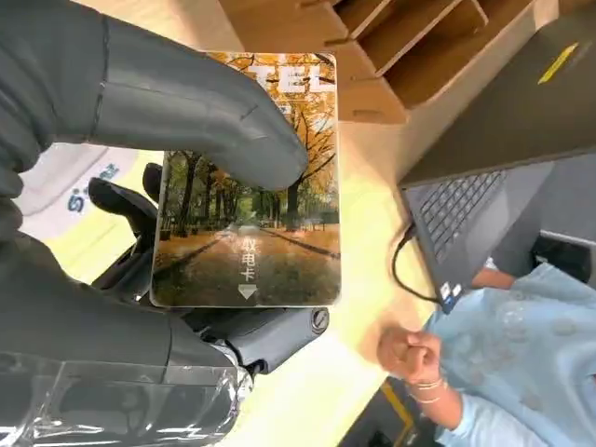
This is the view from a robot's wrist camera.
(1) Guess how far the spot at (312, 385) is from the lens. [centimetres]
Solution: 46.1
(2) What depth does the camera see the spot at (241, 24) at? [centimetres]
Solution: 29.4
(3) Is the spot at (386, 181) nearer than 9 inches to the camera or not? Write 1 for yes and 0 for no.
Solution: 0
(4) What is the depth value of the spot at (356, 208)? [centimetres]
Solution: 42.8
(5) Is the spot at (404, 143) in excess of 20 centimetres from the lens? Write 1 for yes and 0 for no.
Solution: 1
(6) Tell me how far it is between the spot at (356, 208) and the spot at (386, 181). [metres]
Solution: 0.051
